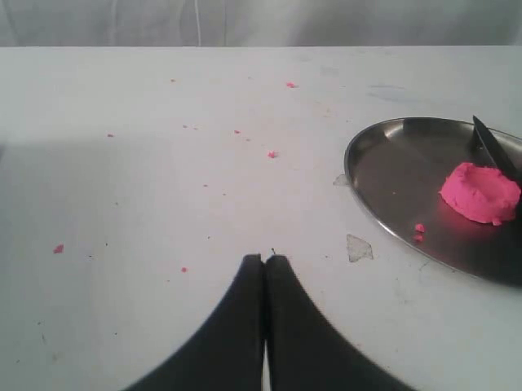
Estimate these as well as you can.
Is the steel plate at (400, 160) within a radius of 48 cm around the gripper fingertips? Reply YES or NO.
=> YES
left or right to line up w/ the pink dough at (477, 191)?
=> Right
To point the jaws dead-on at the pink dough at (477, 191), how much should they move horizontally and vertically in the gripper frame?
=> Right 0.200 m; down 0.073 m
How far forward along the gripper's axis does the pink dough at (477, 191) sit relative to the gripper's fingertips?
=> 0.247 m
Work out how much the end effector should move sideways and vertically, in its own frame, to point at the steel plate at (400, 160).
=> Right 0.153 m; down 0.068 m
